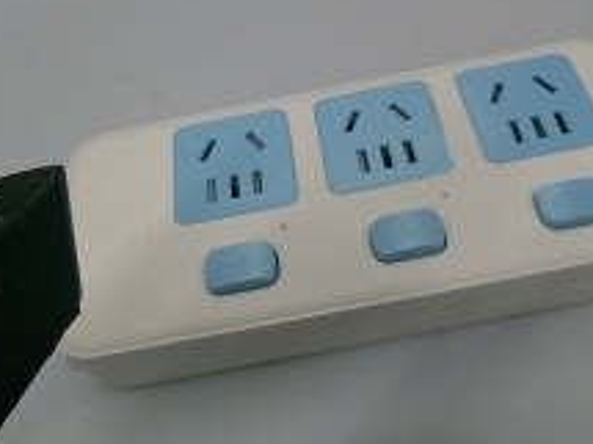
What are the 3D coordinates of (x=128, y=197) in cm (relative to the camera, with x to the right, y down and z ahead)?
(-4.7, -0.7, 17.0)

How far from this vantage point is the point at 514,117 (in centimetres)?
16.2

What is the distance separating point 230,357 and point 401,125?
0.08 meters

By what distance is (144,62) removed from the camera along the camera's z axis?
23.8 centimetres

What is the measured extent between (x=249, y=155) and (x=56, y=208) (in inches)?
3.45

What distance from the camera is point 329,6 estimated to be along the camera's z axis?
236 mm

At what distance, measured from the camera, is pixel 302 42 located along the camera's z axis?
22.9cm

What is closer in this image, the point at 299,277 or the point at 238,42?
the point at 299,277

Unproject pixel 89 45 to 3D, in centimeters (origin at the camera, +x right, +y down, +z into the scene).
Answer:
(-8.6, -7.4, 24.8)

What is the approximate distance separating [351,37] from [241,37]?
0.146 feet

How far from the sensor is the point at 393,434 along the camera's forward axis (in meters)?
0.15

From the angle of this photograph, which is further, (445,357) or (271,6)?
(271,6)

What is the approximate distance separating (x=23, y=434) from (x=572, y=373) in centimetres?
14.8

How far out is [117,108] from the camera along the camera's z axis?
0.23m

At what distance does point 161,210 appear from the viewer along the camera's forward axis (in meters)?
0.17

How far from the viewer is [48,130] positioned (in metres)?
0.23

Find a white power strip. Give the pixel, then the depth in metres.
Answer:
(365, 222), 0.154 metres
